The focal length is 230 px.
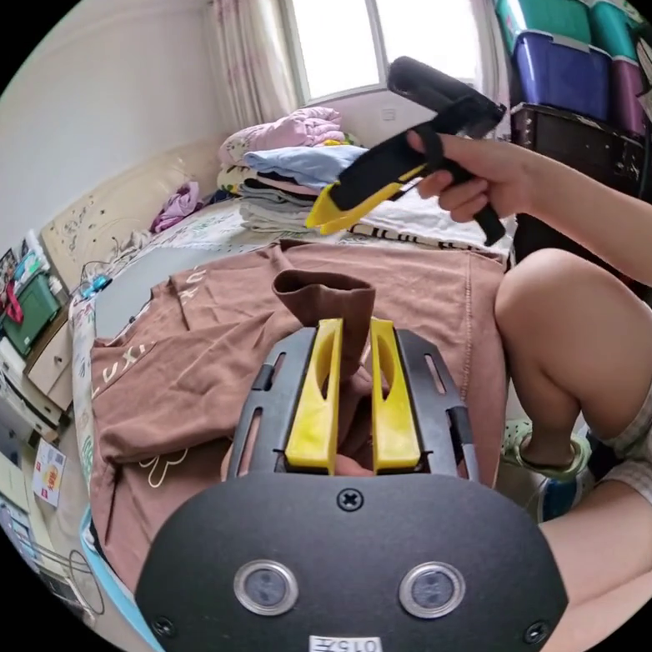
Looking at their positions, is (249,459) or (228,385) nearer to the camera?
(249,459)

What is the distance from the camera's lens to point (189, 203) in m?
1.734

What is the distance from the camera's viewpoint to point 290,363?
94 millimetres

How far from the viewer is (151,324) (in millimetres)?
493

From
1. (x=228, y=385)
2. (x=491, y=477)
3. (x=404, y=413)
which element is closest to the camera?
(x=404, y=413)

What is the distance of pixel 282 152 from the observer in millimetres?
703

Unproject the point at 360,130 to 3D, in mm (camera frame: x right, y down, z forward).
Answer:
(237, -1624, 1523)

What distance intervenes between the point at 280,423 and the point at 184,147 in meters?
2.928

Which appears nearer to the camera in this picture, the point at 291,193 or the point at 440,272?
the point at 440,272

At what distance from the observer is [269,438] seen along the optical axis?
68mm

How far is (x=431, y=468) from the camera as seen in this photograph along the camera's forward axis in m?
0.055

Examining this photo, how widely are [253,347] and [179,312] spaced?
0.286 meters

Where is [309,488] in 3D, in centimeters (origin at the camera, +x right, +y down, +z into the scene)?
(-0.5, 4.0, 5.0)

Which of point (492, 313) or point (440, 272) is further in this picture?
point (440, 272)

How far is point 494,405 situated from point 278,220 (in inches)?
30.91

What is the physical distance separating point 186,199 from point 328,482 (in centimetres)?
237.9

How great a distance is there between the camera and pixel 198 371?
0.335 metres

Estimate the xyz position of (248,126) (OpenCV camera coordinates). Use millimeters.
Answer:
(-863, -1976, 1781)

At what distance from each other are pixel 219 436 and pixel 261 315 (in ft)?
0.652

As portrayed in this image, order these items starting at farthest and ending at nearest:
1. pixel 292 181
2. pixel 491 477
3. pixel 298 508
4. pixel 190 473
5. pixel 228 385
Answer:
pixel 292 181, pixel 228 385, pixel 190 473, pixel 491 477, pixel 298 508

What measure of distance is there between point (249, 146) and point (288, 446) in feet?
6.281

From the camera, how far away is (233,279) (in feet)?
1.723

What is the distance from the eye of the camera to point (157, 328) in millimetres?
468
